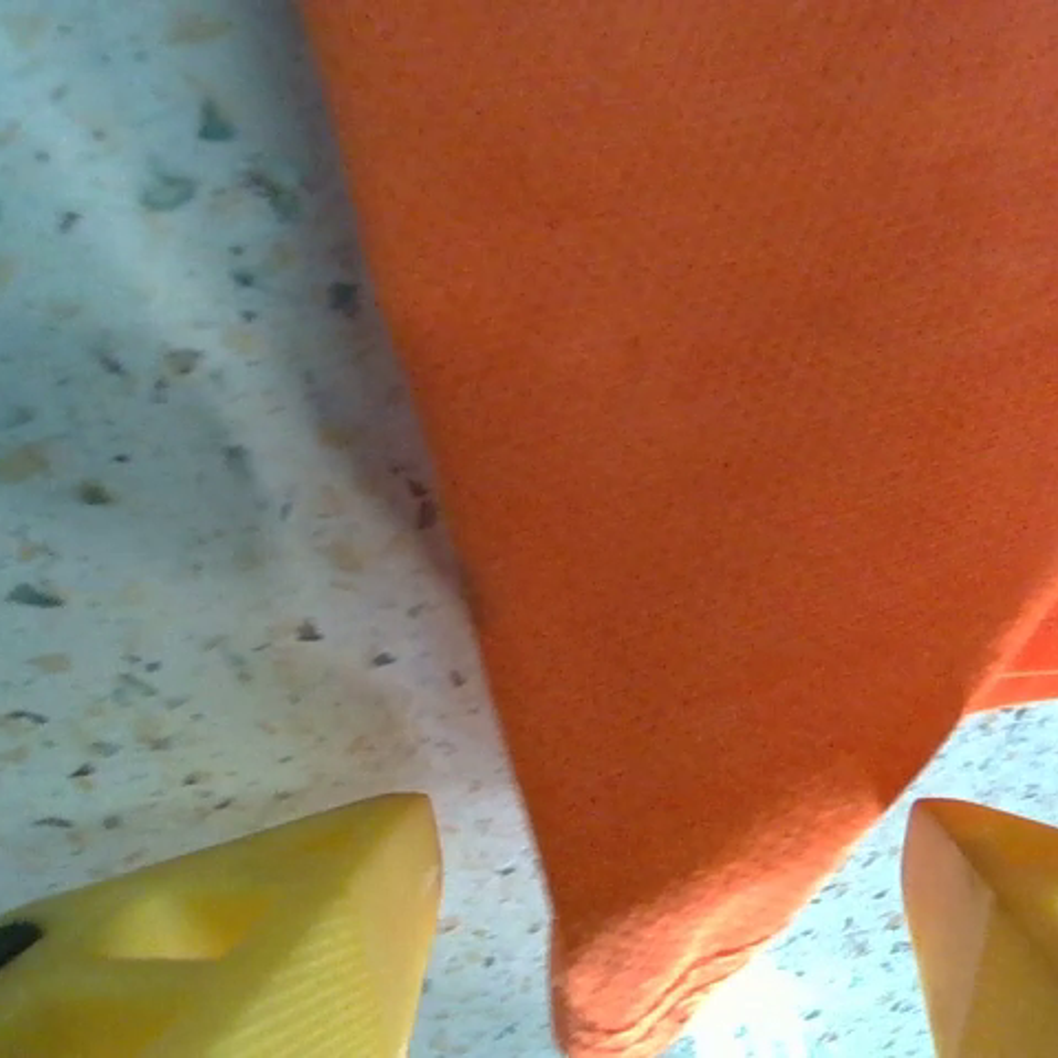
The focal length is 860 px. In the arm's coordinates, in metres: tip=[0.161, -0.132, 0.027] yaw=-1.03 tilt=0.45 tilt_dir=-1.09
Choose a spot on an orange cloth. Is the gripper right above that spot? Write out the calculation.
Orange cloth: at (884, 358)
Spot straight below the gripper: (668, 843)
Error right in the picture ≈ 0.026 m
Error up in the picture ≈ 0.050 m
Picture right, in the arm's axes = (cos(yaw), sin(yaw)) = (cos(-1.03), sin(-1.03)) = (0.515, -0.857)
Picture up, in the arm's axes = (-sin(yaw), cos(yaw)) = (0.857, 0.515)
Move = error right × picture right + error up × picture up = 0.026 × (0.515, -0.857) + 0.050 × (0.857, 0.515) = (0.056, 0.003) m
New position = tip + move = (0.161, -0.132) + (0.056, 0.003) = (0.217, -0.129) m
Length of the move = √(0.056² + 0.003²) = 0.056 m
Lined up (within 0.02 m)? 0.056 ≥ 0.02, so no
